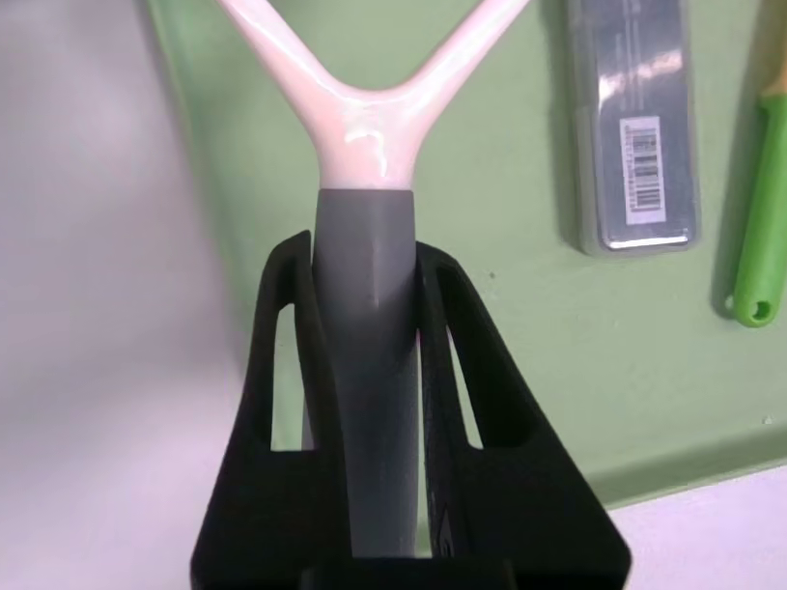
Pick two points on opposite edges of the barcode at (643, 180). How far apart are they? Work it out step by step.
True size ≈ 3.4 cm
Edges: (639, 118), (646, 223)
Size in the image = √((646 − 639)² + (223 − 118)²) = 105 px
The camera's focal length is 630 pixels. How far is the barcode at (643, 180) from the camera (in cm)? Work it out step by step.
Depth = focal length × true size ÷ size in the image = 630 × 3.4 ÷ 105 = 20.4 cm
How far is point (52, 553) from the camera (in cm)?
22.8
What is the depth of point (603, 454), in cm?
21.9
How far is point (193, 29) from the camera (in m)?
0.213
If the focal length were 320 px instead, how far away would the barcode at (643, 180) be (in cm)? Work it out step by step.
Depth = focal length × true size ÷ size in the image = 320 × 3.4 ÷ 105 = 10.4 cm
